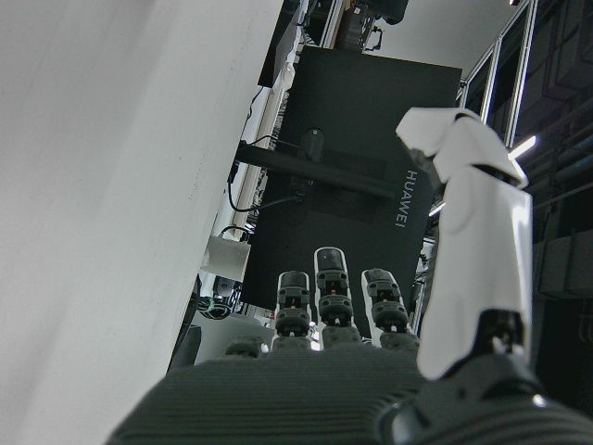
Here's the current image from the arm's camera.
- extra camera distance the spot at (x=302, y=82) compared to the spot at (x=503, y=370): 0.783 m.
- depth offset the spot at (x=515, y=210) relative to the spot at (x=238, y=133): -0.514 m.
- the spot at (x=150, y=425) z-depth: 0.081 m.
